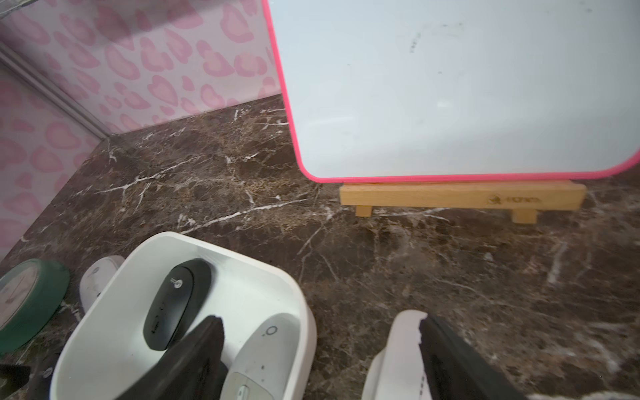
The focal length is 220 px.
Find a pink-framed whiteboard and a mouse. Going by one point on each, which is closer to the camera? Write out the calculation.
Pink-framed whiteboard: pixel (463, 89), depth ≈ 17.7 cm
Mouse: pixel (181, 296), depth ≈ 26.1 cm
Compare the depths: 17.7 < 26.1
Closer to the camera: pink-framed whiteboard
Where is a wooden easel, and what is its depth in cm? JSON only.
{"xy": [521, 196], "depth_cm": 18.3}
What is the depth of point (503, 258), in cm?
21.3
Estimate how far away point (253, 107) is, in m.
0.50
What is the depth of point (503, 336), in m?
0.18
